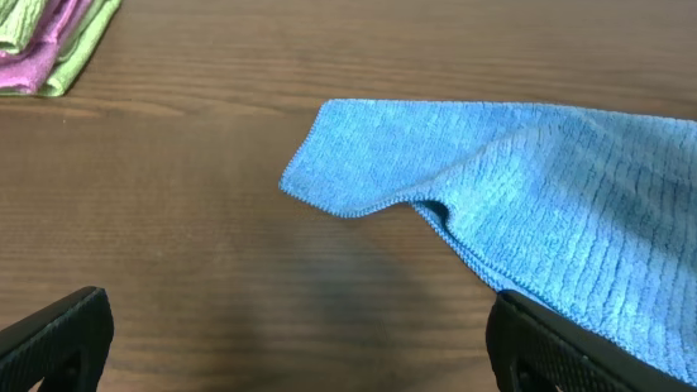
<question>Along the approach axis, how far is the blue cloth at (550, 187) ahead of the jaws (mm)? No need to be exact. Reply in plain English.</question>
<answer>The approach-axis offset between the TCP and the blue cloth is 161 mm.</answer>
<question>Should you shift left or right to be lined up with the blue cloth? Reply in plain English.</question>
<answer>With the gripper as reference, the blue cloth sits to the right.</answer>
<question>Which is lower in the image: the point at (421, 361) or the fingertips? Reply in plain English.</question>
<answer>The point at (421, 361) is lower in the image.</answer>
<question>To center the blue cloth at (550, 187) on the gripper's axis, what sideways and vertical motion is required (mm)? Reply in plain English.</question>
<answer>The sideways and vertical offset from the gripper's axis to the blue cloth at (550, 187) is 166 mm right and 57 mm down.</answer>
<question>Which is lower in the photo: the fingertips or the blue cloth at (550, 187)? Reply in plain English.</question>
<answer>In the photo, the fingertips appear lower than the blue cloth at (550, 187).</answer>
